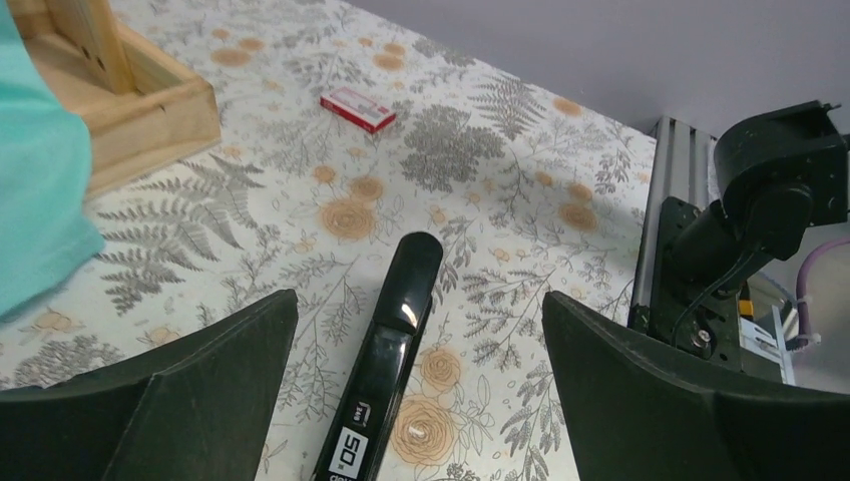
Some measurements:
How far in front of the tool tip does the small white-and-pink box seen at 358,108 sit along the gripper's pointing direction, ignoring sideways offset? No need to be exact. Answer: 30 centimeters
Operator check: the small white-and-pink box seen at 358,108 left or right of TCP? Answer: left
